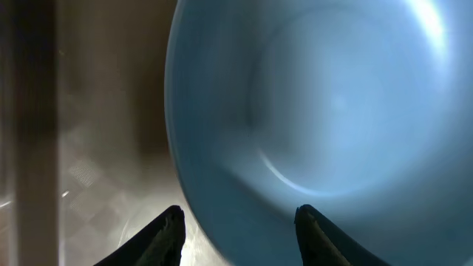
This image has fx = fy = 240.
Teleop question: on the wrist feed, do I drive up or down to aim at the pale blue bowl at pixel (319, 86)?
Up

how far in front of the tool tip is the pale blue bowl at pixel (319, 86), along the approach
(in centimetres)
6.6 centimeters

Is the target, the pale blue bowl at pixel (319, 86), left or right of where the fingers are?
Right

